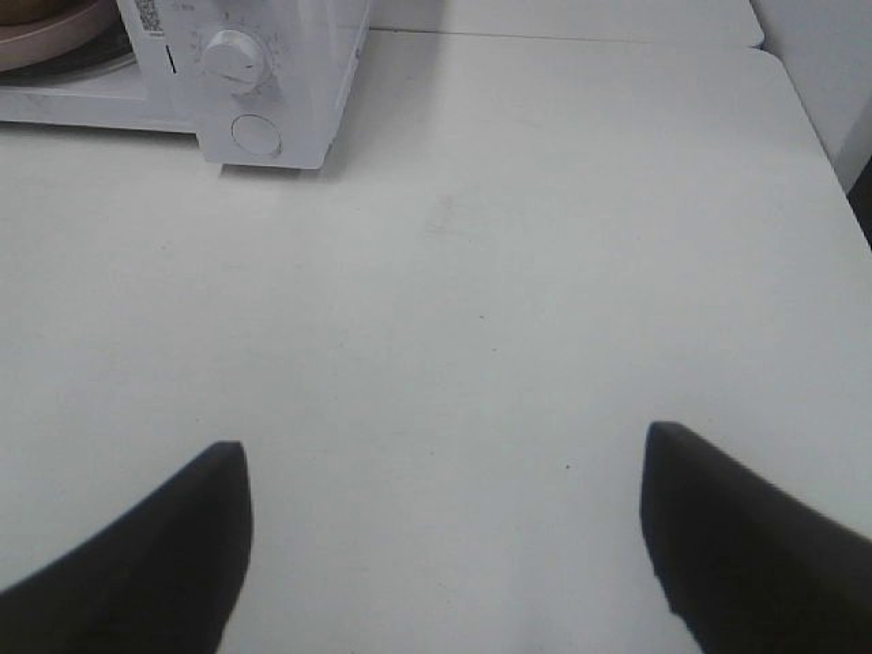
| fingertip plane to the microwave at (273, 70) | 0.386 metres |
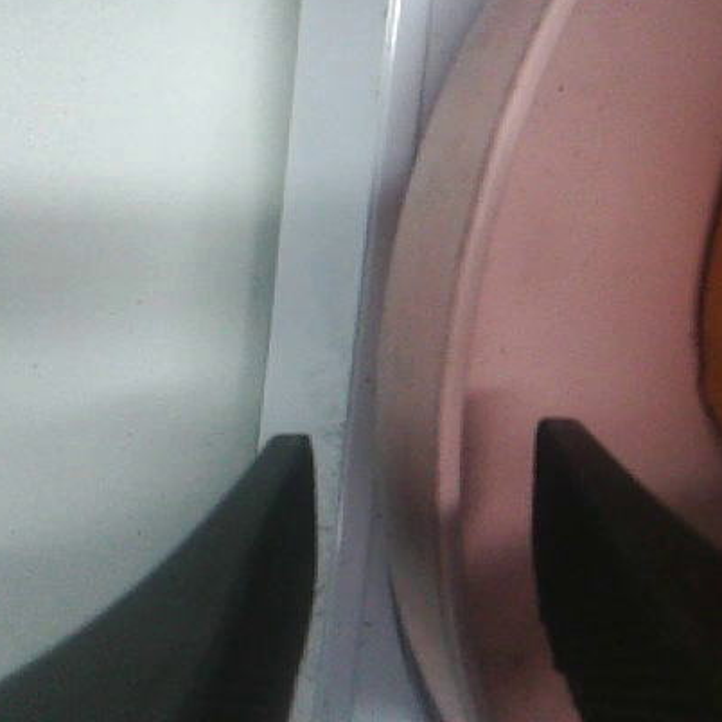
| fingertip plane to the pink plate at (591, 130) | 0.066 metres |
